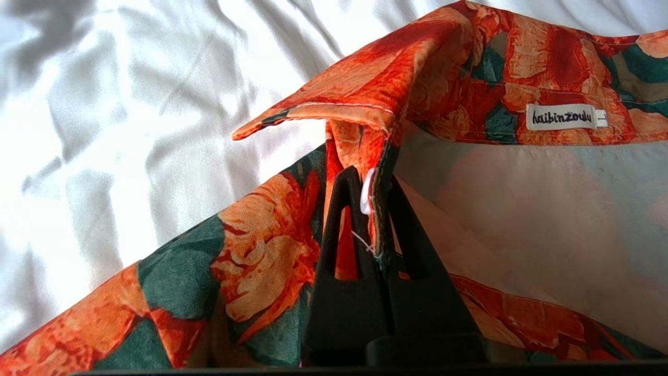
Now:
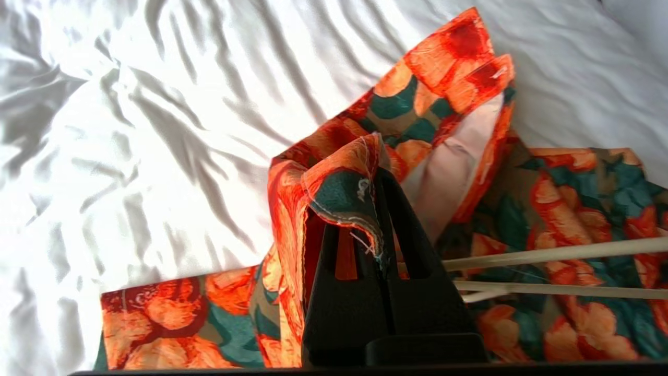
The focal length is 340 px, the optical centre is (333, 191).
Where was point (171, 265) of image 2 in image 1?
hidden
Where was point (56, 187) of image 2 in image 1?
[103, 111]
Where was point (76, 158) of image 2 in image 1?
[143, 65]
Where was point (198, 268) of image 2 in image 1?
hidden
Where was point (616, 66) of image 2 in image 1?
out of view
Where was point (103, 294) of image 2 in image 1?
hidden
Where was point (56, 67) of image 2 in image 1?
out of view
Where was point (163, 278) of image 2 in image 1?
hidden
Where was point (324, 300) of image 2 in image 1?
on the gripper
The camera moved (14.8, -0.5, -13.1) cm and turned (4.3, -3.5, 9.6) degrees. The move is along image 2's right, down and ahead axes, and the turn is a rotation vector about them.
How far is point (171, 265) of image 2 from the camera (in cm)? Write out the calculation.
In image 1: hidden, so can't triangulate
Depth by eye ≈ 28.7 cm
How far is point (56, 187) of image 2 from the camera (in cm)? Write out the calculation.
In image 1: (103, 111)
Lens distortion: small
Corrected for the turn = (103, 111) rotated by (-4.3, 3.5, -9.6) degrees = (127, 176)
Disparity in x = 127 - 56 = 71 px
Pixels from centre = 127 - 333 = -206 px
Depth = (focal length · move right - pixels from centre · move ahead) / disparity = (340 · 14.8 - (-206) · (-13.1)) / 71 = (5032 - 2698.6) / 71 = 2333.4 / 71 = 32.9 cm
